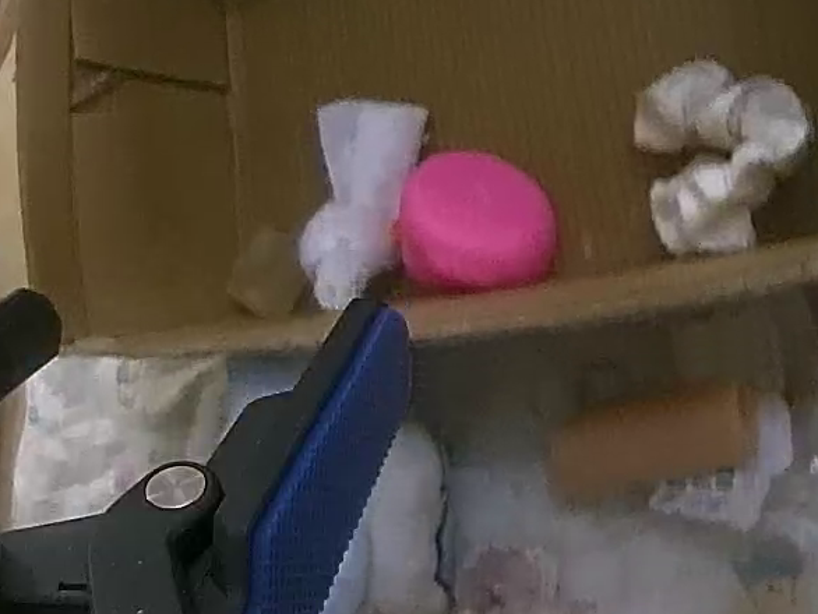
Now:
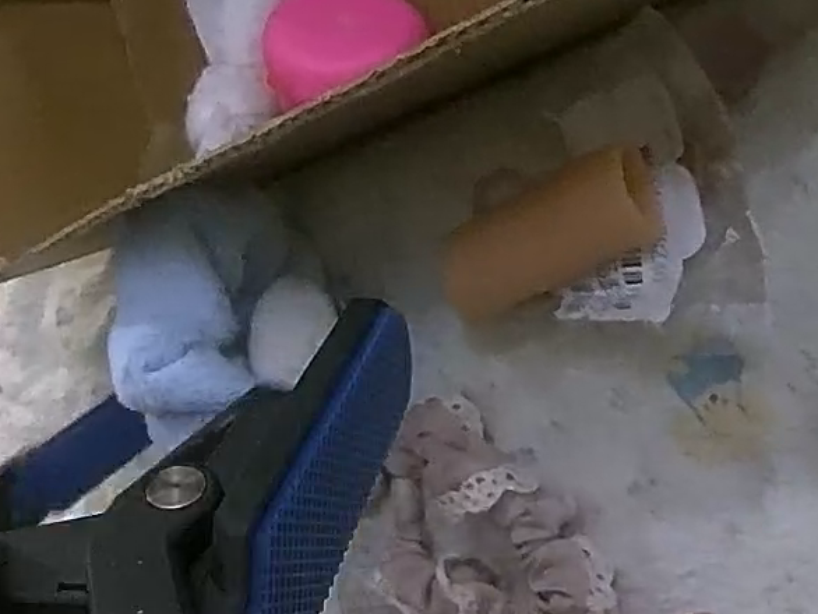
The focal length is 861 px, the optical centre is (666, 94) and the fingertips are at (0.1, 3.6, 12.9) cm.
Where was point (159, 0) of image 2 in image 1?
[278, 109]
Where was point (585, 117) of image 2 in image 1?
[697, 337]
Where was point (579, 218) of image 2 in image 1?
[686, 430]
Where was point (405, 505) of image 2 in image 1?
out of view
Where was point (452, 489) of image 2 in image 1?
out of view
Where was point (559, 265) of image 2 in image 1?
[658, 464]
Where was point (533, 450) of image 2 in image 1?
[597, 603]
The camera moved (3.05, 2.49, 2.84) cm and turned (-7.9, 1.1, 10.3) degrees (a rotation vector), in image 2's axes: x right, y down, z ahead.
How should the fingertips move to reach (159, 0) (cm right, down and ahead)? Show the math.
Match in image 1: (278, 109)
Lens distortion: too large to triangulate
Depth by eye ≈ 27.3 cm
Right of the camera ≈ -18.4 cm
Down from the camera ≈ -3.4 cm
From the fingertips = (right, down, depth) - fingertips = (-18.4, -3.4, 27.3) - (0.1, 3.6, 12.9) = (-18.5, -7.0, 14.4) cm
Between the fingers? no
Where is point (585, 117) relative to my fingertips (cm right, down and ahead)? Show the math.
Match in image 1: (697, 337)
Lens distortion: small
With the camera's turn undone = (697, 337) rotated by (7.9, -1.1, -10.3) degrees = (711, 206)
Shift in x = 711 - 585 = 126 px
Pixels from centre = 711 - 666 = 45 px
Depth = (focal length * move right - pixels from centre * move ahead) / shift = (861 * 3.05 - 45 * 2.84) / 126 = (2626.05 - 127.8) / 126 = 2498.25 / 126 = 19.8 cm
Right of the camera = (x - centre x) * depth / focal length = (585 - 666) * 19.8 / 861 = -1.9 cm
Down from the camera = (y - centre y) * depth / focal length = (117 - 94) * 19.8 / 861 = 0.5 cm
From the fingertips = (right, down, depth) - fingertips = (-1.9, 0.5, 19.8) - (0.1, 3.6, 12.9) = (-2.0, -3.1, 6.9) cm
Between the fingers? no
